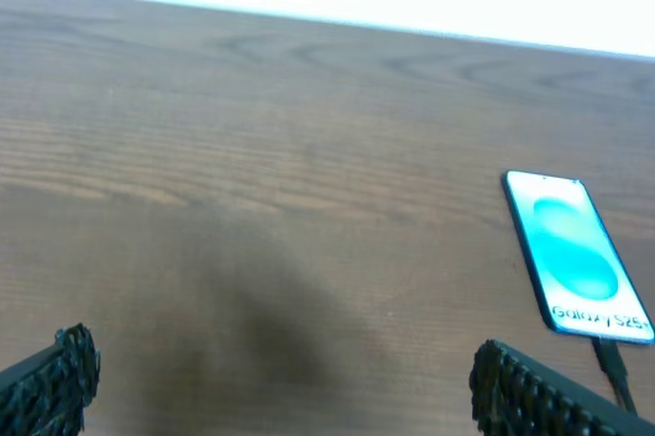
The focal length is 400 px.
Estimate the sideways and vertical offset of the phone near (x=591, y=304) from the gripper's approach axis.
220 mm to the right and 106 mm down.
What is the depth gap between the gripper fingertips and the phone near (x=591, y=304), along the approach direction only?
160 mm.
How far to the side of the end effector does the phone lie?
220 mm to the right.
